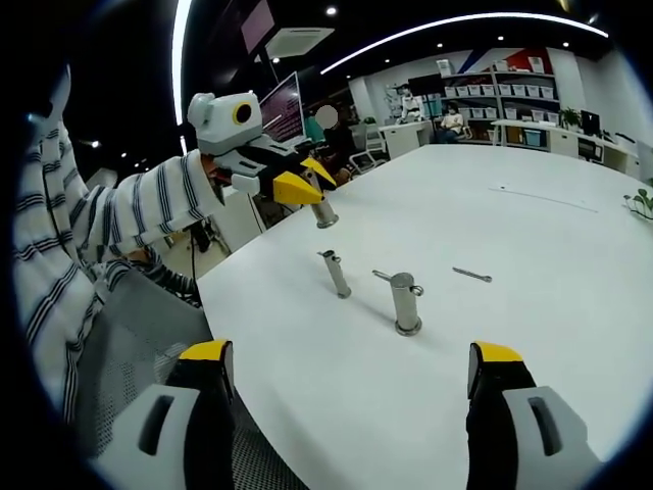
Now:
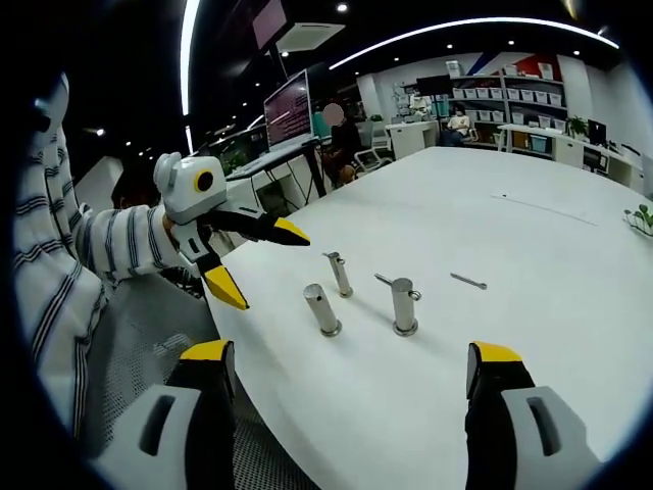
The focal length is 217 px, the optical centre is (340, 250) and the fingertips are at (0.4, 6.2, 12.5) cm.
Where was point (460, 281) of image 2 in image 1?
[463, 275]
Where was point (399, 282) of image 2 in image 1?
[398, 277]
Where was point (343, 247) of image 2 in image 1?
[338, 245]
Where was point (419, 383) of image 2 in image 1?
[422, 384]
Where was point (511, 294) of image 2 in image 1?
[516, 286]
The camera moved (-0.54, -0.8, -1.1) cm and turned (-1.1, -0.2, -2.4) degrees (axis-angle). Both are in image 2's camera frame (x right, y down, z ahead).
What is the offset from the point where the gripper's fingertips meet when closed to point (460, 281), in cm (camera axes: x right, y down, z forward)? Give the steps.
Match in image 1: (463, 275)
Lens distortion: too large to triangulate
Depth by eye: about 24.2 cm
Right of the camera: about 15.2 cm
Down from the camera: about 4.0 cm
Offset = (right, down, depth) - fingertips = (15.2, 4.0, 24.2) - (0.4, 6.2, 12.5) = (14.8, -2.2, 11.7) cm
Between the fingers? no
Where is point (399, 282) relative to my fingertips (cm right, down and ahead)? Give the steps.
Match in image 1: (398, 277)
Lens distortion: small
With the camera's turn undone = (398, 277) rotated by (1.1, 0.2, 2.4) degrees = (398, 275)
Disparity in y = 275 - 282 = -7 px, too small to triangulate
Depth by eye: about 18.5 cm
Right of the camera: about 5.2 cm
Down from the camera: about 2.8 cm
Offset = (right, down, depth) - fingertips = (5.2, 2.8, 18.5) - (0.4, 6.2, 12.5) = (4.8, -3.4, 6.0) cm
Between the fingers? no
